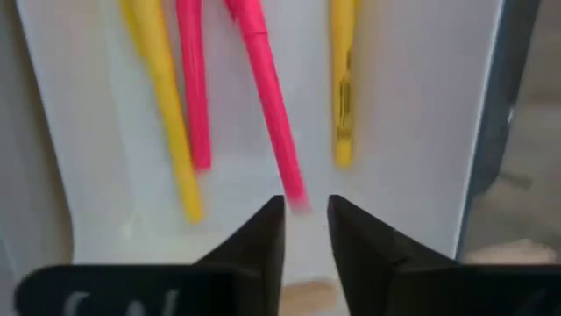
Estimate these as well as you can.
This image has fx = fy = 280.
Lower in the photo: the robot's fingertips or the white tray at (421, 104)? The robot's fingertips
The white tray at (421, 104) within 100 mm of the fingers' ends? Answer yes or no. Yes
